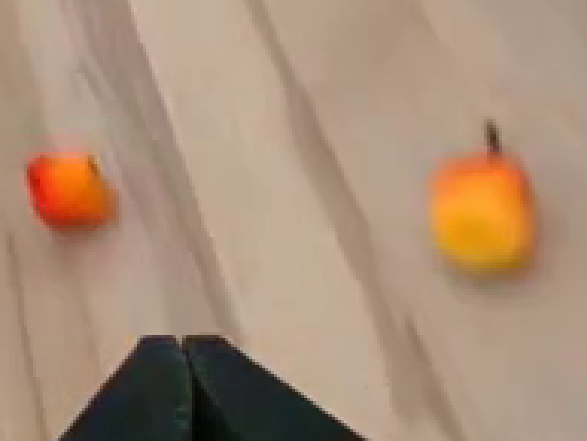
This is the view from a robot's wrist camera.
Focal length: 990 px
the surface at 257,187 camera depth = 33.5 centimeters.
the surface at 409,53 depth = 34.3 centimeters.
nearest pick (the surface at 263,223, the surface at 317,418) = The surface at 317,418.
